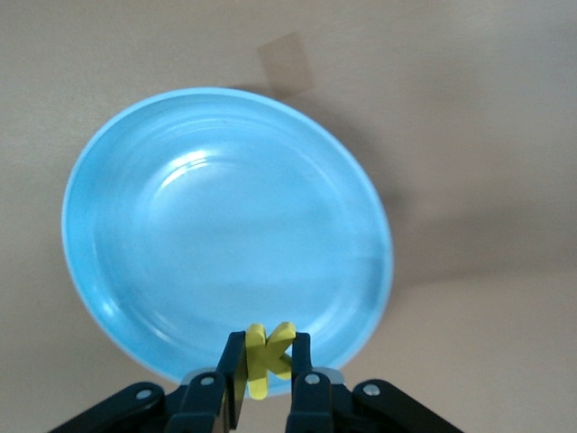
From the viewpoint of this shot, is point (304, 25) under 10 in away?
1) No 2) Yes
2
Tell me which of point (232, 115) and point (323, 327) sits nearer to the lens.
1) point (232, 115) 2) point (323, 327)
1
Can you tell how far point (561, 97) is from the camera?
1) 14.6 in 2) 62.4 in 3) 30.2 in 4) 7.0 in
4
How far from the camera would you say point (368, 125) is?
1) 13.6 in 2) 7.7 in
2
